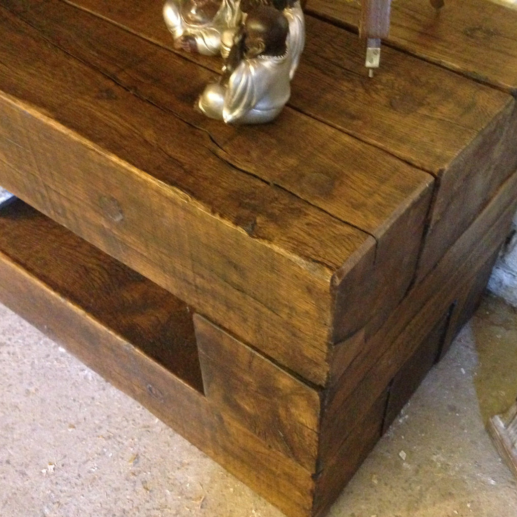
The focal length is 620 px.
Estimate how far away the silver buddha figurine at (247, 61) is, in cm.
70.6
